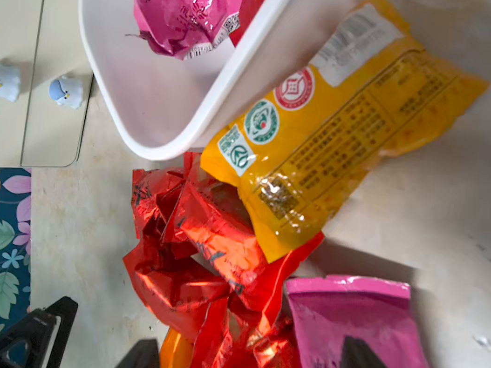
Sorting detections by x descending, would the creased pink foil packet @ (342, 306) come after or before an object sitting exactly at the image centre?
before

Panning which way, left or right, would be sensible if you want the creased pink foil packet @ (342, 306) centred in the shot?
right

